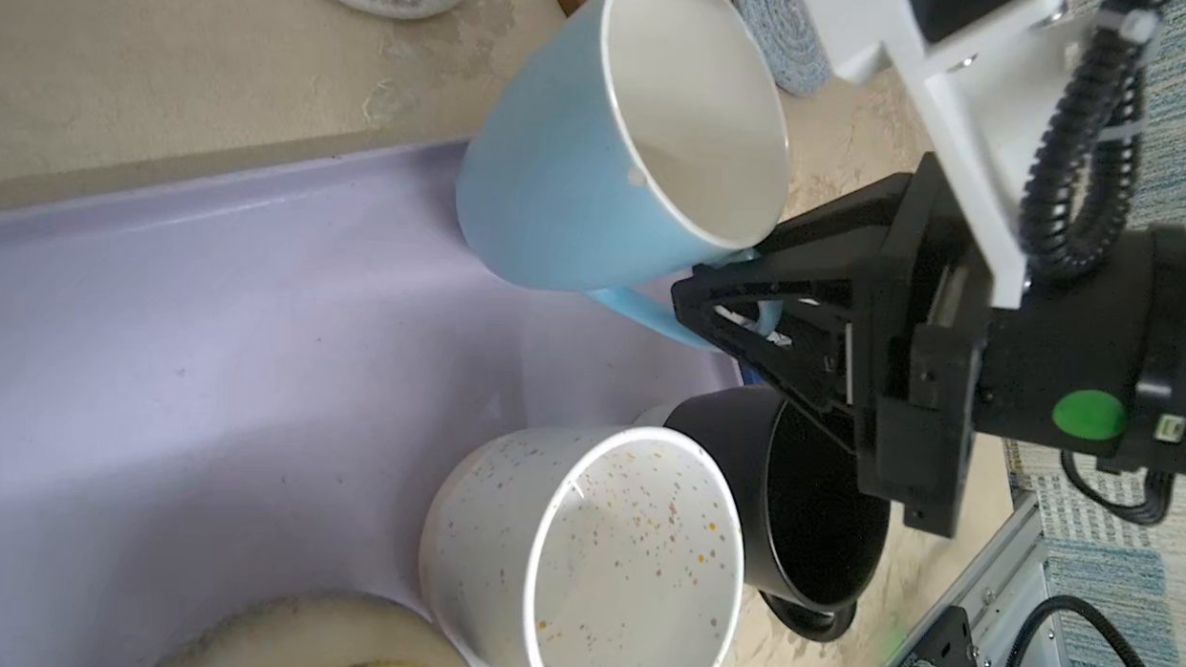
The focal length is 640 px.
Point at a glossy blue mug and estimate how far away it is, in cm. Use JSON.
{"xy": [556, 178], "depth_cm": 18.8}
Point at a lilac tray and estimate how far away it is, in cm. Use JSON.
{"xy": [128, 355], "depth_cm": 19.6}
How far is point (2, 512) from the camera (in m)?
0.175
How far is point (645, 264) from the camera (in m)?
0.200
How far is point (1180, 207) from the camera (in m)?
0.544
